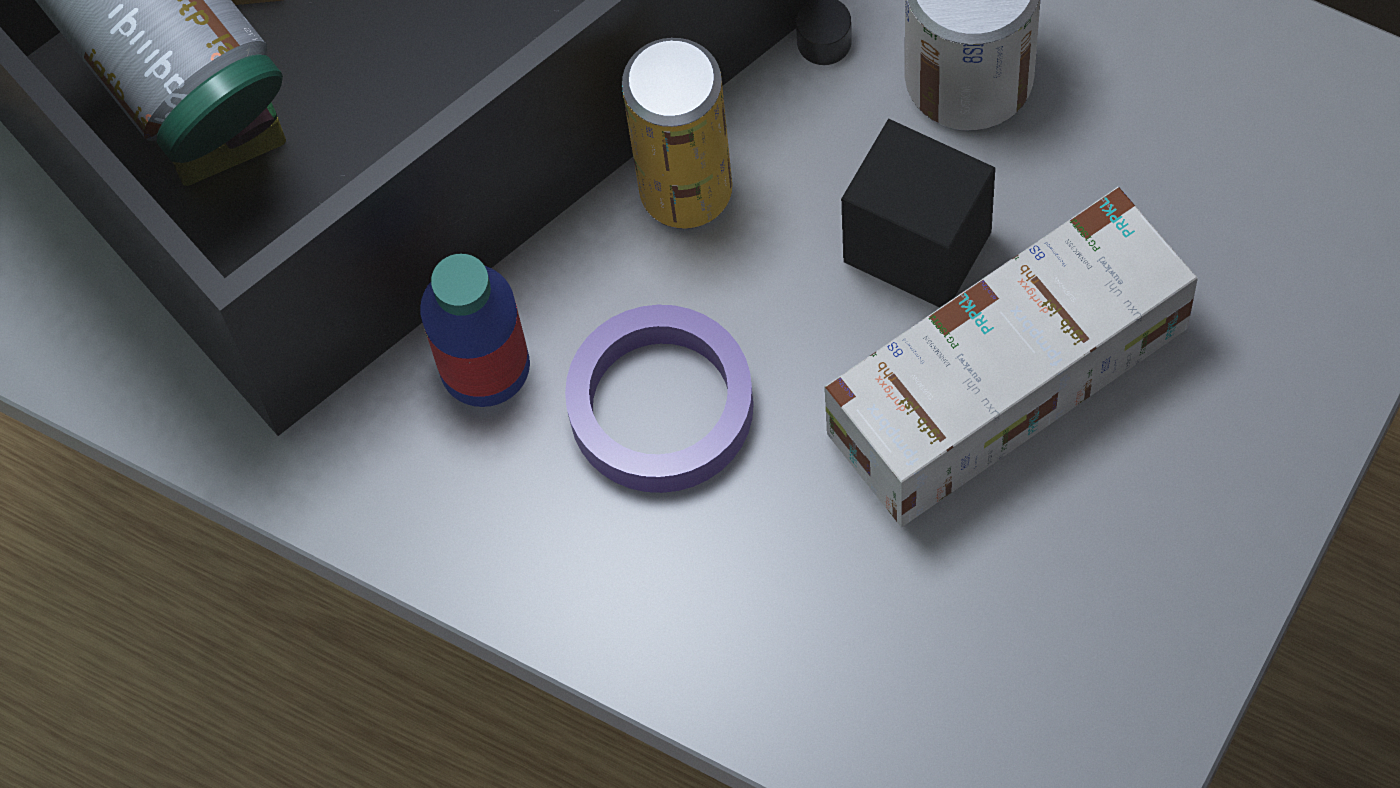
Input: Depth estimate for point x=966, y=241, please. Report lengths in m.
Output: 1.79
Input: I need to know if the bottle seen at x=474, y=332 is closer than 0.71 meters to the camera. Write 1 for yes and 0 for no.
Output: 0
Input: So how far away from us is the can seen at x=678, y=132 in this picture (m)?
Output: 1.75
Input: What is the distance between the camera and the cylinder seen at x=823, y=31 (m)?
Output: 1.88
